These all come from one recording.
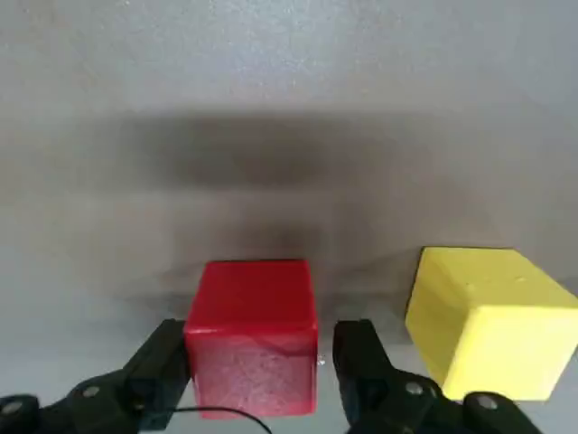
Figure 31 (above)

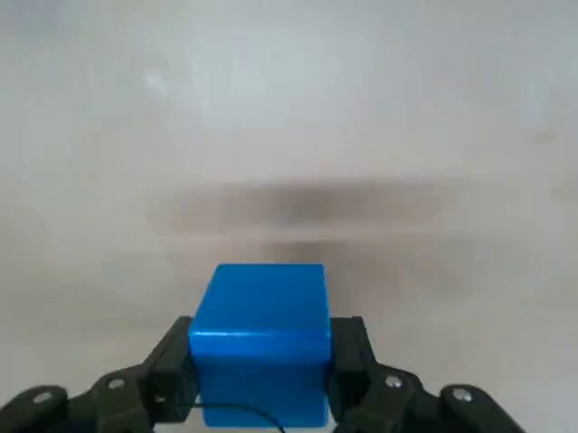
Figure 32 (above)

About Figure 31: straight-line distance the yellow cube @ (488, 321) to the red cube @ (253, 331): 3.4 inches
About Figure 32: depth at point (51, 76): 9.3 inches
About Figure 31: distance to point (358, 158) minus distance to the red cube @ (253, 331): 1.2 inches
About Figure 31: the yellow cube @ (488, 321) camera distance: 5.1 inches
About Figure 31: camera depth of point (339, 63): 5.3 inches
